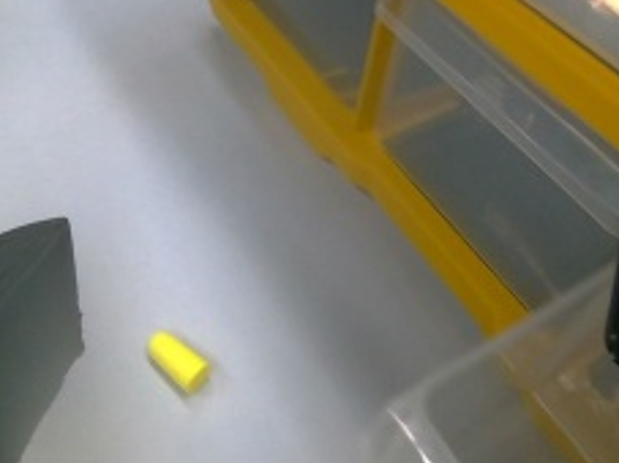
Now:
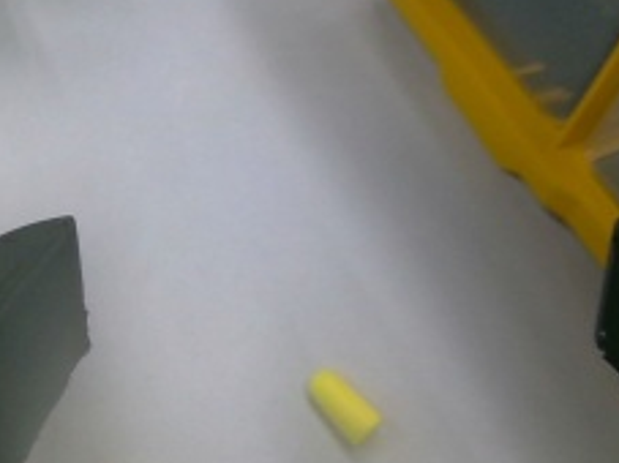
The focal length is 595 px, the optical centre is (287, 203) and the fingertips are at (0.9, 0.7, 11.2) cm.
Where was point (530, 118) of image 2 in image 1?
[333, 111]
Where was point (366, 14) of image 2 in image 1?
[207, 44]
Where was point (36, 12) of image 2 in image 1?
out of view
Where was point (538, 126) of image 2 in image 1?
[340, 117]
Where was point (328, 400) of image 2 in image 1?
[164, 355]
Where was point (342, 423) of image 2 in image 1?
[175, 373]
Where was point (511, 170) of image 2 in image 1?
[324, 156]
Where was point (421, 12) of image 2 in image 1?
[245, 34]
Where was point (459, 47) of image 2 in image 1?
[277, 60]
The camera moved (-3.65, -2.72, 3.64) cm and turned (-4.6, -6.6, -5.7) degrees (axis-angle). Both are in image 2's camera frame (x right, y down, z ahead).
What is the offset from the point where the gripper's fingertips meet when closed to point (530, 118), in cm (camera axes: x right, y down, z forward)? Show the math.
Same point in image 1: (333, 111)
Lens distortion: small
Corrected for the turn = (333, 111) rotated by (4.6, 6.6, 5.7) degrees = (416, 68)
Disparity in x = 416 - 530 = -114 px
Pixels from centre = 416 - 287 = 129 px
Depth = (focal length * move right - pixels from centre * move ahead) / disparity = (595 * (-3.65) - 129 * 3.64) / (-114) = (-2171.75 - 469.56) / (-114) = -2641.31 / (-114) = 23.2 cm
Right of the camera = (x - centre x) * depth / focal length = (530 - 287) * 23.2 / 595 = 9.5 cm
Down from the camera = (y - centre y) * depth / focal length = (118 - 203) * 23.2 / 595 = -3.3 cm
From the fingertips = (right, down, depth) - fingertips = (9.5, -3.3, 23.2) - (0.9, 0.7, 11.2) = (8.6, -4.0, 12.0) cm
Between the fingers? no
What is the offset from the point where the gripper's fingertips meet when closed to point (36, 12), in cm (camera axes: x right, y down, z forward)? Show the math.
Same point in image 1: out of view, so can't triangulate
Depth by eye ≈ 28.8 cm
Right of the camera ≈ -12.3 cm
Down from the camera ≈ -9.3 cm
From the fingertips = (right, down, depth) - fingertips = (-12.3, -9.3, 28.8) - (0.9, 0.7, 11.2) = (-13.2, -10.0, 17.6) cm
Between the fingers? no
